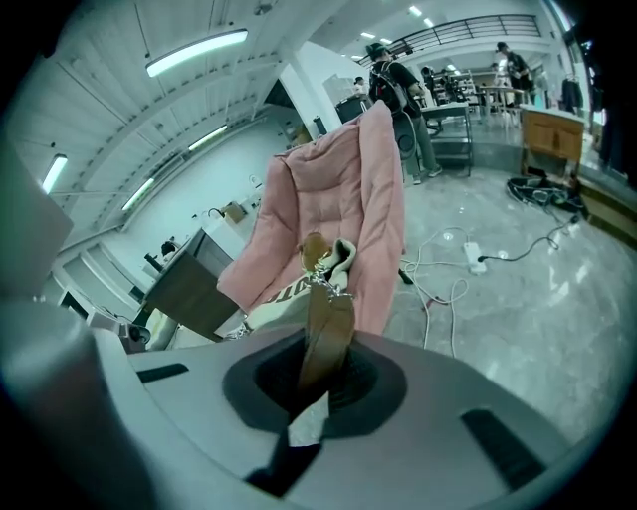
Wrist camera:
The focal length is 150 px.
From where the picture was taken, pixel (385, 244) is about 11.1 inches away.
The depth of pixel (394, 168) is 12.2 inches.
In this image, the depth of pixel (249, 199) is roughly 178.2 inches.
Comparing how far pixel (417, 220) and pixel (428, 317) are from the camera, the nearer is pixel (428, 317).
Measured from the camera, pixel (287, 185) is 26.2 inches away.
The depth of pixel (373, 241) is 11.8 inches.
